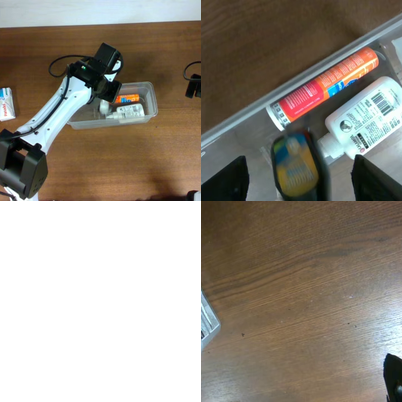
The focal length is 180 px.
Question: How far is the surface at (294,293) located from the surface at (275,257), in cm?
Answer: Roughly 5.9 centimeters

Question: Estimate the distance between the camera and the surface at (275,257). [cm]
Answer: Roughly 25.6 centimeters

Question: Looking at this photo, what's the depth of the surface at (283,218), in cm?
Answer: Roughly 24.3 centimeters

Question: Depth estimate for the surface at (290,312), please. [cm]
Answer: Roughly 27.7 centimeters

Question: Give me the depth of the surface at (315,352). [cm]
Answer: Roughly 29.4 centimeters

